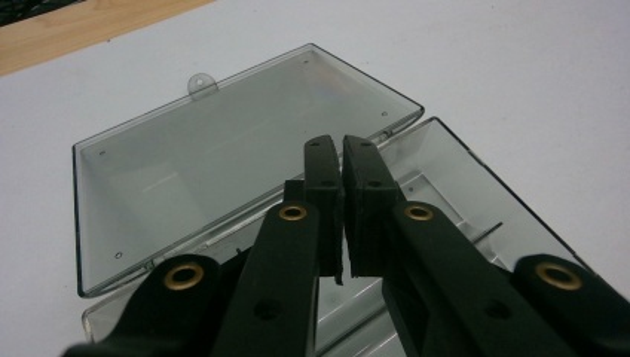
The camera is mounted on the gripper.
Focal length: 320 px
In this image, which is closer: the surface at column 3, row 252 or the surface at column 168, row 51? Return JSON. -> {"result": "surface at column 3, row 252"}
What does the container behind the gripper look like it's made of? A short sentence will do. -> It seems to be made of clear, slightly grey plastic.
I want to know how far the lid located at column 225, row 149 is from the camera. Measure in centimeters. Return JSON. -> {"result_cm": 21.5}
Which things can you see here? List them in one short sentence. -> I can see a see-through hinged box, a black gripper with brass-coloured inserts, a white surface and a strip of light wood.
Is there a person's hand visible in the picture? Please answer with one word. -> No
